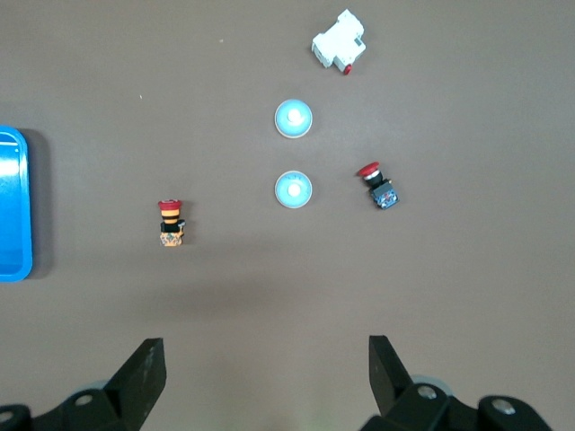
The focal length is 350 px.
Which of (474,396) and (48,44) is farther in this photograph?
(474,396)

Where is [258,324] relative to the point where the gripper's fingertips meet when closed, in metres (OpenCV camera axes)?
(-0.046, 0.137, 0.471)

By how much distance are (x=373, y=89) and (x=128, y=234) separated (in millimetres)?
498

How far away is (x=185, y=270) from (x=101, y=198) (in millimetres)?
194

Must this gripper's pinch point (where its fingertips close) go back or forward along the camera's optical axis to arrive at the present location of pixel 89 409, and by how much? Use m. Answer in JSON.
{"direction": "back", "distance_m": 0.065}

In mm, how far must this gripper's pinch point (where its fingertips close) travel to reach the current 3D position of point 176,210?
461

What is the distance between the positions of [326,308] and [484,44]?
1.753 feet

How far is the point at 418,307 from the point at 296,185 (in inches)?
12.56

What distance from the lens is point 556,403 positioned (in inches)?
25.88

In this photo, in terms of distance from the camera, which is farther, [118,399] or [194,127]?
[194,127]

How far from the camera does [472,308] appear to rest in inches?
25.07

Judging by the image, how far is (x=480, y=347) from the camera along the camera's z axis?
645mm

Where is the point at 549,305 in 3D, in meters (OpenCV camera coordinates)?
(0.481, 0.165, 0.638)

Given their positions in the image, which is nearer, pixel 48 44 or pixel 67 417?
pixel 67 417

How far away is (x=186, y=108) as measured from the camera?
1.948ft

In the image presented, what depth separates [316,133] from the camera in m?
0.601

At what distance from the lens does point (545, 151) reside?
60.8 cm

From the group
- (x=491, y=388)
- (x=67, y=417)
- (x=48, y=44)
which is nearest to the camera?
(x=67, y=417)

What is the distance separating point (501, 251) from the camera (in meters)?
0.626

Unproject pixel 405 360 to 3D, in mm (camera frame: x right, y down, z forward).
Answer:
(217, 269, 646)

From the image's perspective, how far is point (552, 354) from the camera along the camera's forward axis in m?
0.648

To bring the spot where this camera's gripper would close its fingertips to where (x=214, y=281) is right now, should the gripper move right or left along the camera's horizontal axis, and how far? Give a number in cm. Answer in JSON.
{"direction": "left", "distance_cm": 12.5}

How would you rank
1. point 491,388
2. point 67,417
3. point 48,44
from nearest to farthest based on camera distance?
point 67,417, point 48,44, point 491,388

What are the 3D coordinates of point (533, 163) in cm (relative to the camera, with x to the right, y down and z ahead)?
(43.1, -9.4, 61.0)

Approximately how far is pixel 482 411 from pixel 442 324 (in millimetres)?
607

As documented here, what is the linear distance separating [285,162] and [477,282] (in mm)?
413

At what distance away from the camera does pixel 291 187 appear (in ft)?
1.877
